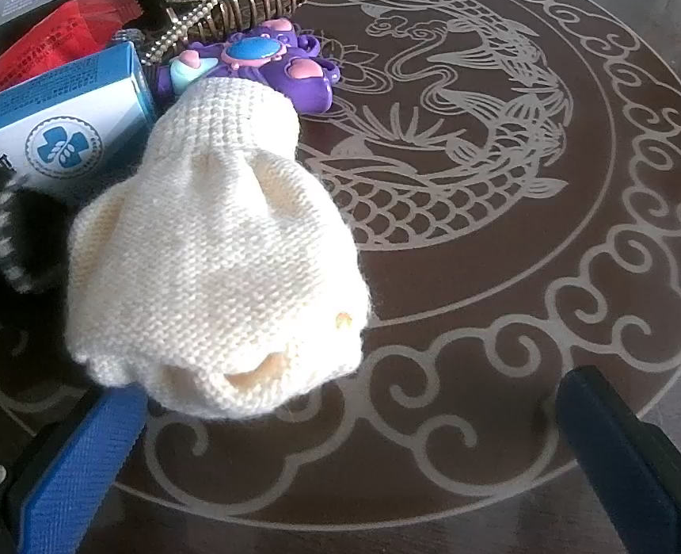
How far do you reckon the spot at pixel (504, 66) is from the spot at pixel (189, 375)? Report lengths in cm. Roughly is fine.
18cm
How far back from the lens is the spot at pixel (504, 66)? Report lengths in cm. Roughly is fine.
19cm
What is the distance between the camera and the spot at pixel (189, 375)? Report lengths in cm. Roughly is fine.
8cm
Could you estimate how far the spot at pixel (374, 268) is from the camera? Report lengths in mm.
139mm
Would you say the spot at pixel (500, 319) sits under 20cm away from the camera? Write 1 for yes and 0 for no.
1
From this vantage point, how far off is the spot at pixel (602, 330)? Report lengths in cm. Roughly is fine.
13cm
